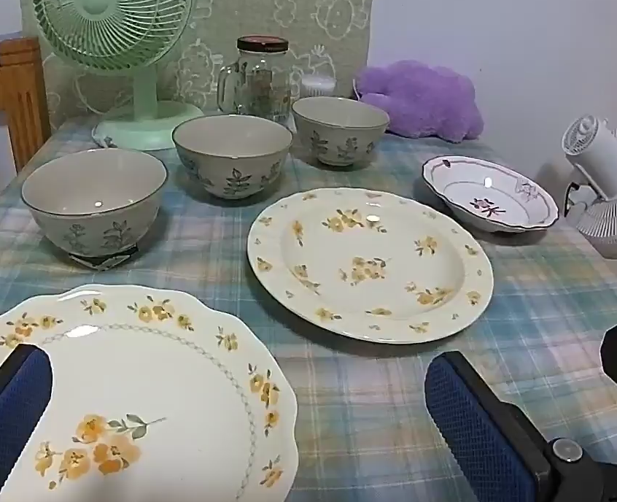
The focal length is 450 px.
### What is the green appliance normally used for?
It is used to blow air and keep people cool.

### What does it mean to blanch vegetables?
Boil briefly, then chill quickly

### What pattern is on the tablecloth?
A plaid check

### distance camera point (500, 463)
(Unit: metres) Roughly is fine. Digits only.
0.08

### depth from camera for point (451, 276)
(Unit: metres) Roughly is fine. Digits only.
0.36

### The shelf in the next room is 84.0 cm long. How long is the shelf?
84.0 cm

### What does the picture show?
Several patterned plates and bowls sit on a checked tablecloth, with a fan, a glass jar and a fluffy purple item behind them.

